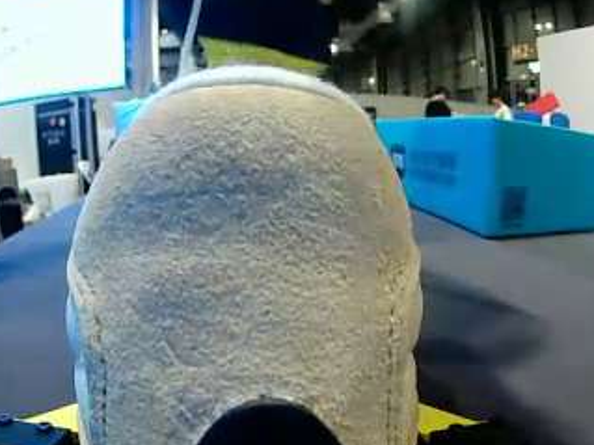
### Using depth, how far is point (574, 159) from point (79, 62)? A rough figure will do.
1954 mm.

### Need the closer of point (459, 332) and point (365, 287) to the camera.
Point (365, 287).

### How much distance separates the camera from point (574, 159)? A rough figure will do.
428 mm.

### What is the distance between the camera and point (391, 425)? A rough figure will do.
70 mm.

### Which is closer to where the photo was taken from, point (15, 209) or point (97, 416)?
Point (97, 416).

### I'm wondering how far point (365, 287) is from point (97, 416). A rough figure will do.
59 mm.

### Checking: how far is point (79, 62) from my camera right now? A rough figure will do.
1583 mm.

